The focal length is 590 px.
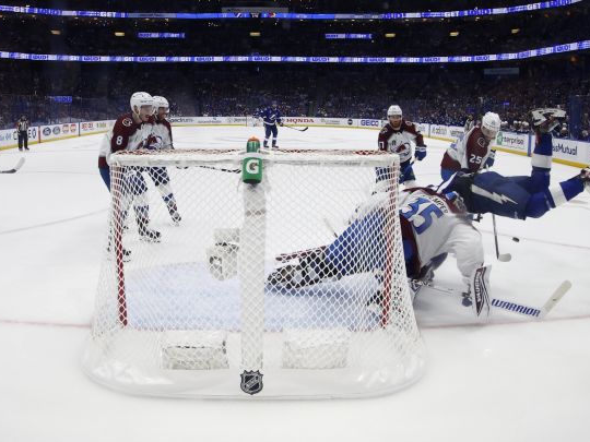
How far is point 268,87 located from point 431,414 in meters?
36.5

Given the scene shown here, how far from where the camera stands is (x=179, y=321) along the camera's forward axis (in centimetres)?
342

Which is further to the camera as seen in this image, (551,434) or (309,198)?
(309,198)

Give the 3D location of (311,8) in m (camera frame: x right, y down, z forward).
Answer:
(1.09, -13.72, 37.93)

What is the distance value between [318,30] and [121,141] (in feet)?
118

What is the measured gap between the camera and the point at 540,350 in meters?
3.18

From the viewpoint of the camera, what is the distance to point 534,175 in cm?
390

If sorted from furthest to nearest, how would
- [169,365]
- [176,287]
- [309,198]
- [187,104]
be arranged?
[187,104]
[309,198]
[176,287]
[169,365]

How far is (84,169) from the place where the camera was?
11.9m

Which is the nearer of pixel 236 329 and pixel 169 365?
pixel 169 365

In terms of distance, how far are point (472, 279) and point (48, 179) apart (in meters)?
8.78

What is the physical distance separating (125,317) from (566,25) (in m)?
28.3

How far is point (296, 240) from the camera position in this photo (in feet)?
18.3

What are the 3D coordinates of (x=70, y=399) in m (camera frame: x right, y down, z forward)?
(-0.98, 0.78, 2.58)

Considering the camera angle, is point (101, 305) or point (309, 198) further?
point (309, 198)

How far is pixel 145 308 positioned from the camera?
3589mm

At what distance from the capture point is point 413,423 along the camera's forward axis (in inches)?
95.1

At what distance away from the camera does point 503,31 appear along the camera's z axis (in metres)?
33.7

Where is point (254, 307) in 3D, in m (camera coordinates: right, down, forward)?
(-0.18, 0.37, 2.52)

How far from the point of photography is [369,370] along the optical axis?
9.16 feet

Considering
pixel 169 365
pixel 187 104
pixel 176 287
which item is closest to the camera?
pixel 169 365

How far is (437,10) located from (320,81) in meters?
8.15

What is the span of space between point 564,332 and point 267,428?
2.01 meters
